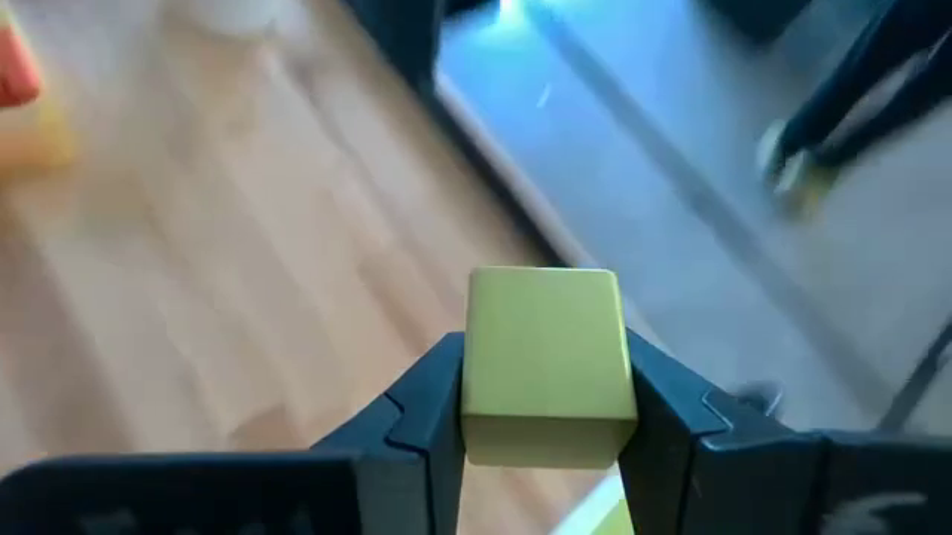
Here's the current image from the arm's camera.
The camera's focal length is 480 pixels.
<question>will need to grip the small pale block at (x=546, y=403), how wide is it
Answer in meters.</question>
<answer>0.03 m</answer>
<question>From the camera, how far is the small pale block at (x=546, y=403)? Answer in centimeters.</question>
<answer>8 cm</answer>
